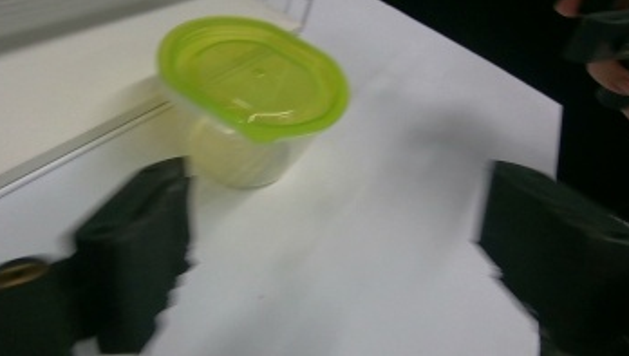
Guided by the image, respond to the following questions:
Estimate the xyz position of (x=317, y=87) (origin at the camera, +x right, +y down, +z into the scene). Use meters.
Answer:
(0.001, -0.053, 0.228)

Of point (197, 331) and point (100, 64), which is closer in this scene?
point (197, 331)

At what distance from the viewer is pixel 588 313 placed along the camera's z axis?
67mm

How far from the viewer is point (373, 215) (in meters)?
0.26

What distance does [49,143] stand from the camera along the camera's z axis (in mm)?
195

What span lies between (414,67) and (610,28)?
0.24m

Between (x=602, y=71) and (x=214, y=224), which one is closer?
(x=214, y=224)

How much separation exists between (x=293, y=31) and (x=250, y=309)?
0.870ft

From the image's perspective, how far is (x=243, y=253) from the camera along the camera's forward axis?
0.681 ft

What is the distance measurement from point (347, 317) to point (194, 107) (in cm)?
13.0

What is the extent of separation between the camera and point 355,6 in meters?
0.48

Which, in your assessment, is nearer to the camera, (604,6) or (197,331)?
(197,331)

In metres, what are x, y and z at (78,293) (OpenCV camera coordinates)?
(-0.040, 0.020, 0.065)

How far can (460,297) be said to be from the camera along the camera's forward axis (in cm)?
23.7

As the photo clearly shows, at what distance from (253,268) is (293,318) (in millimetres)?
33

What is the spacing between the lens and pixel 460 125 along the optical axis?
1.218 ft

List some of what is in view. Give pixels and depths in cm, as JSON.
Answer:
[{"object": "tub", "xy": [252, 103], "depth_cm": 20.3}]

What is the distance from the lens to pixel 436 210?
0.28 metres
